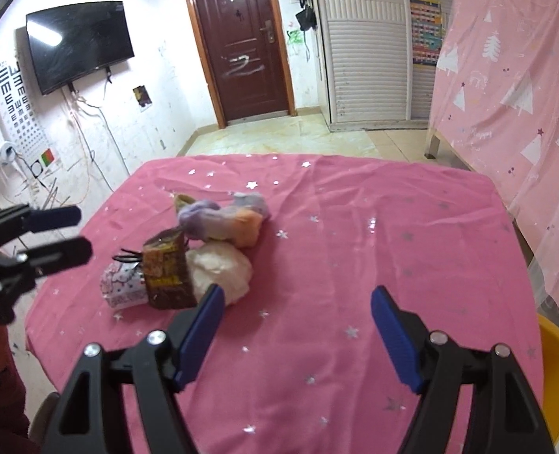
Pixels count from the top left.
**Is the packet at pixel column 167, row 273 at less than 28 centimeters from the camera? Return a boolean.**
true

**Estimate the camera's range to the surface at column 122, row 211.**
approximately 31 centimeters

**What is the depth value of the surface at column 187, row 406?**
approximately 12 centimeters

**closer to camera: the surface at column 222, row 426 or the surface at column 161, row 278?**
the surface at column 222, row 426

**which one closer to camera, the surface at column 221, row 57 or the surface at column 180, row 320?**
the surface at column 180, row 320

